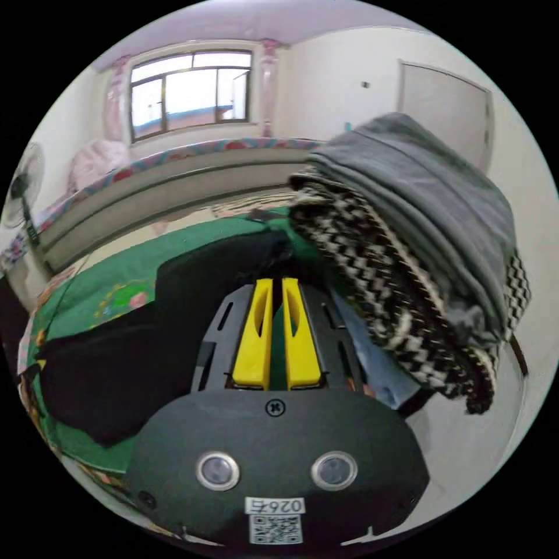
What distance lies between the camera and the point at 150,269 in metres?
0.434

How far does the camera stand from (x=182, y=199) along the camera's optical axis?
980 mm

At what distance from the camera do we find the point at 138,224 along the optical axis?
868mm

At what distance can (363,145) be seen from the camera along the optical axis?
19.0cm

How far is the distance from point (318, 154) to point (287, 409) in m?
0.322

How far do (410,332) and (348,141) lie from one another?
30.5 centimetres

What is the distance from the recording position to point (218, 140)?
81.2cm

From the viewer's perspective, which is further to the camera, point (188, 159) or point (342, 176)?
point (188, 159)

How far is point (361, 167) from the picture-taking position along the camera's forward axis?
0.172 metres

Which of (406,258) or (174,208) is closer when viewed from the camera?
(406,258)

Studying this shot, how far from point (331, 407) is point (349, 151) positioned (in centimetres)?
30.8

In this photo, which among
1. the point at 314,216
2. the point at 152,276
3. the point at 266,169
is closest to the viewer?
the point at 314,216

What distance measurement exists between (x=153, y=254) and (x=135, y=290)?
16.9cm

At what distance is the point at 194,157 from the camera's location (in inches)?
32.02

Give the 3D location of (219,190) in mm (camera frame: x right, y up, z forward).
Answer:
(-470, 706, 1085)

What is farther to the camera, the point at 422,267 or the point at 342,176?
the point at 342,176

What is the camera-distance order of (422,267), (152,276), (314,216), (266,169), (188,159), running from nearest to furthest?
1. (422,267)
2. (314,216)
3. (152,276)
4. (188,159)
5. (266,169)

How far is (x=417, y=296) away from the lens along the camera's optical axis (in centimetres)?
13.8

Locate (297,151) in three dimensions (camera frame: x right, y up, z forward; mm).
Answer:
(147, 1135, 1140)

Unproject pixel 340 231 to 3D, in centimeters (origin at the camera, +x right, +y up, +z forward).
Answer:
(8.2, 6.9, 20.7)

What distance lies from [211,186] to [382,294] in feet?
4.252

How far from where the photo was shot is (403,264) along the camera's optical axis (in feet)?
0.488

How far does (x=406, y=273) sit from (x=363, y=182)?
4.94 inches
